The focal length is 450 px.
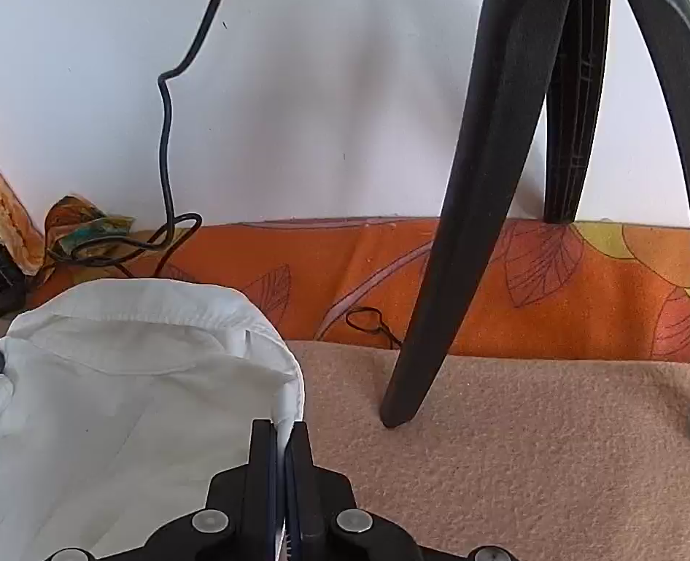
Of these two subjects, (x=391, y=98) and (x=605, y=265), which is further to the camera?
(x=391, y=98)

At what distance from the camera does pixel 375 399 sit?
15.1 centimetres

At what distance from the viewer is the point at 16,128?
10.45 inches

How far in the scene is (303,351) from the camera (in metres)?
0.17

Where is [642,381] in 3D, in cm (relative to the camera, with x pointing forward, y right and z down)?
(12.8, 10.5, 3.2)

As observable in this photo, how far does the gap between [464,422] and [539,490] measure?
3.4 centimetres

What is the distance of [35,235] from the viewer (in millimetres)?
314

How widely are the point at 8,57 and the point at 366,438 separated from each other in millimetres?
321

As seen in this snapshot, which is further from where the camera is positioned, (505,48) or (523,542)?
(523,542)

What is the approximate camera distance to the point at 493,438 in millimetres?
131

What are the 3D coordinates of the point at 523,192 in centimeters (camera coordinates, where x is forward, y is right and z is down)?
(20.5, 8.9, -4.4)

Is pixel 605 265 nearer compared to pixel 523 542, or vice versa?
pixel 523 542

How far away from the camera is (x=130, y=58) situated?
0.685 ft

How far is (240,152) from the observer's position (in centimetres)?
24.7

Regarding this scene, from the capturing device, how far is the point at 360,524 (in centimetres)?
7.2

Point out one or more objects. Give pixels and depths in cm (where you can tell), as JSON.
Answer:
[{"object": "collar", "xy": [145, 300]}, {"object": "black tripod legs", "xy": [449, 246], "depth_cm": 11.6}, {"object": "beige blanket", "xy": [595, 508], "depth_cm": 10.5}]

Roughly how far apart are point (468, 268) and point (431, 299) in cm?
1.5

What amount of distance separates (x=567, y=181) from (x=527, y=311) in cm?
6.3
